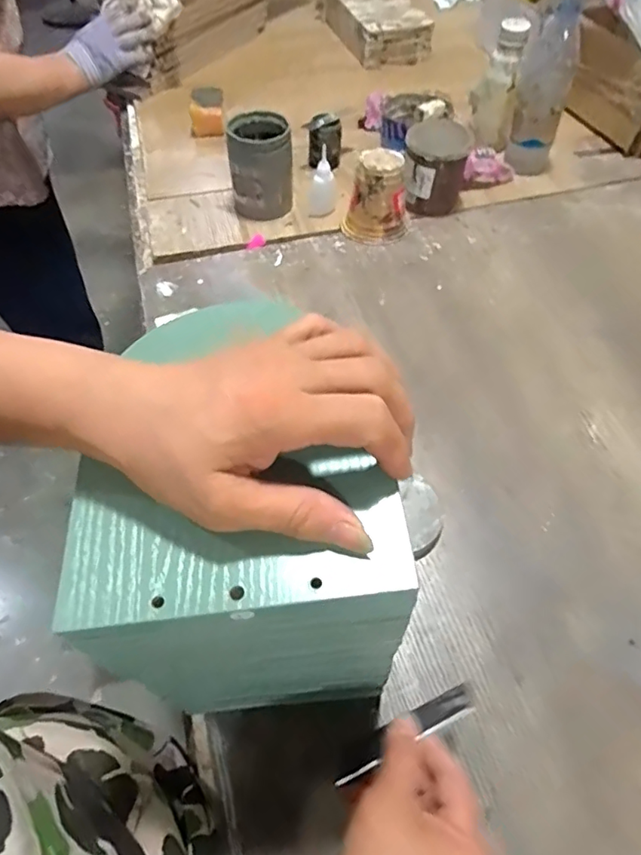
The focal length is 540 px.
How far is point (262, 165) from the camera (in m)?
0.69
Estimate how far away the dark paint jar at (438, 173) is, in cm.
74.0
